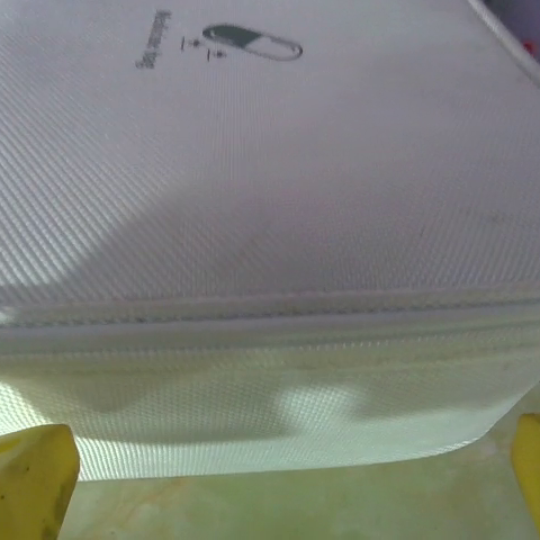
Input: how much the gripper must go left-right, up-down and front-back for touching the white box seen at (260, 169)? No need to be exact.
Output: Left 8 millimeters / up 50 millimeters / forward 38 millimeters
